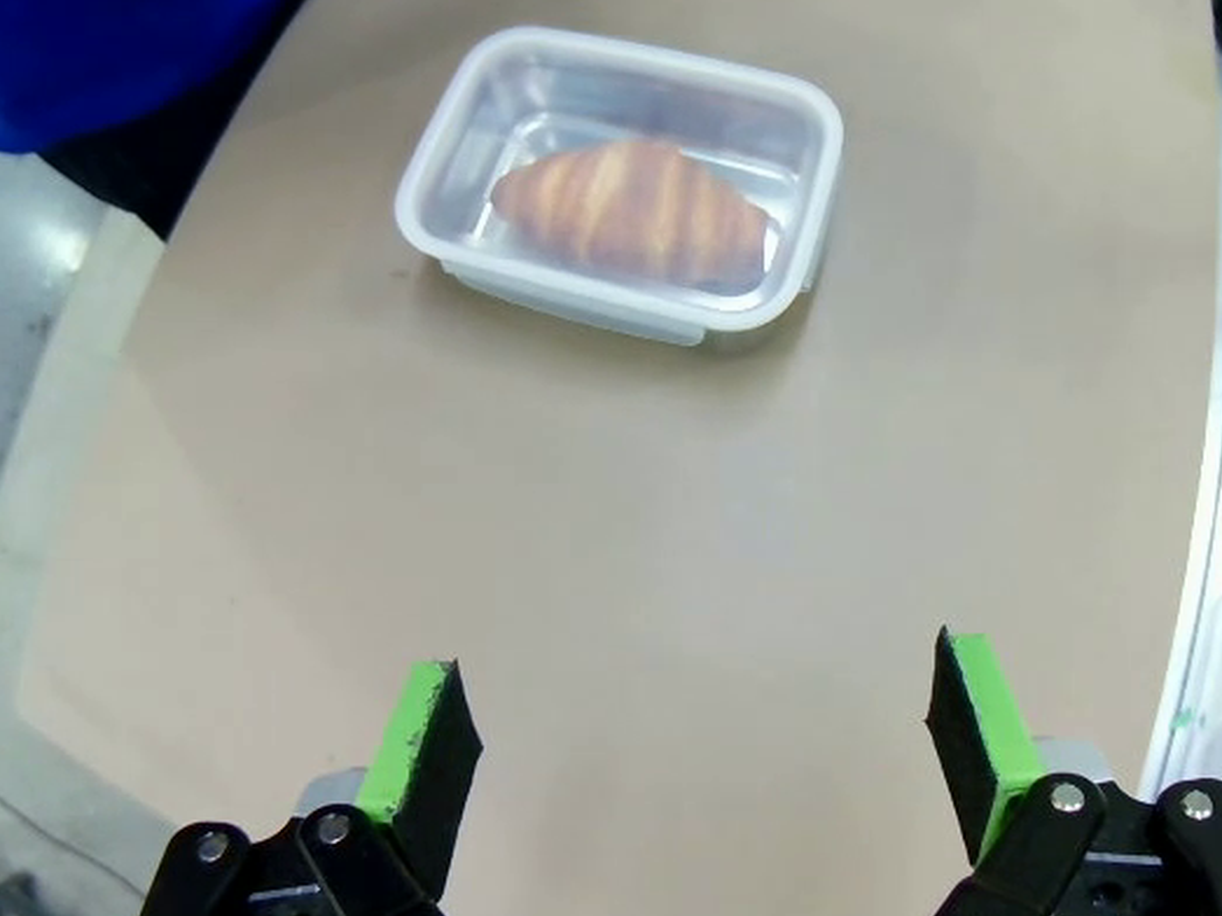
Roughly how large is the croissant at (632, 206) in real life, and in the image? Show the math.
Actual size ≈ 13.8 cm
Edge pixels: (496, 182), (765, 231)
Size in the image = sqrt((765 - 496)^2 + (231 - 182)^2) = 273 px
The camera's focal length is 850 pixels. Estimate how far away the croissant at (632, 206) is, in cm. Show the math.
Distance from the camera = focal length * actual size / size in the image = 850 * 13.8 / 273 = 43.0 cm
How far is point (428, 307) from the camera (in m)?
0.422
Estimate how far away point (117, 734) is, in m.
0.370
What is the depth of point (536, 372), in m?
0.409
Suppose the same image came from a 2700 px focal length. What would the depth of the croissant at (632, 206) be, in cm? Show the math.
Distance from the camera = focal length * actual size / size in the image = 2700 * 13.8 / 273 = 136.5 cm
